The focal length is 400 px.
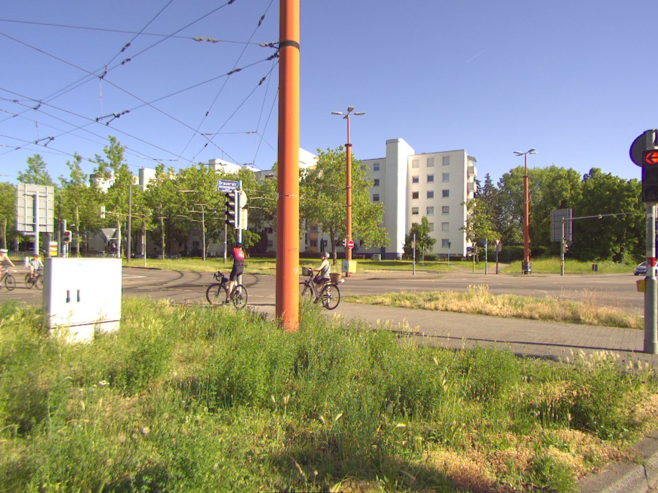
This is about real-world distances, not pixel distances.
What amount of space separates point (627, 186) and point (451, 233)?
2460cm

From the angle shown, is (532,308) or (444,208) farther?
(444,208)

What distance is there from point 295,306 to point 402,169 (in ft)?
224

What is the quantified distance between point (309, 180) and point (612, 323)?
160ft

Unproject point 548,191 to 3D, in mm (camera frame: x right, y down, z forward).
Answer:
(41803, -10031, 79424)

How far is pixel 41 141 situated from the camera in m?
14.3

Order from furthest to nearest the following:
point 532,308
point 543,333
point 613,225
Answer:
point 613,225 → point 532,308 → point 543,333

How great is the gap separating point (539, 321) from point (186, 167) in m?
51.3

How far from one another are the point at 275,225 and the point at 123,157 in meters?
45.5

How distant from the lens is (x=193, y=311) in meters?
7.80

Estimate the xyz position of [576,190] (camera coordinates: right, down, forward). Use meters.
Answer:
(38.36, -8.36, 64.87)

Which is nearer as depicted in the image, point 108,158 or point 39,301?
point 39,301

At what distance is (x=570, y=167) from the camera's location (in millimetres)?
78461

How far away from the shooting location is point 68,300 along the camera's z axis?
6.47 meters

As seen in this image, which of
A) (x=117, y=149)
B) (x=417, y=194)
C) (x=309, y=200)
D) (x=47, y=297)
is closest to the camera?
(x=47, y=297)

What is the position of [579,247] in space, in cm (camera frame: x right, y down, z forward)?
(3567, 7, 5971)

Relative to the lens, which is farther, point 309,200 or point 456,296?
point 309,200

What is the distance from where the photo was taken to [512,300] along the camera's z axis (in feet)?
38.4

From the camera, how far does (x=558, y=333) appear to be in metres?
8.00

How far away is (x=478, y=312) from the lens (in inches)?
422

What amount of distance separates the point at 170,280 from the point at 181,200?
128ft

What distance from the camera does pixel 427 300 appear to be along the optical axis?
1228cm

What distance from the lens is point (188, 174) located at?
52749mm
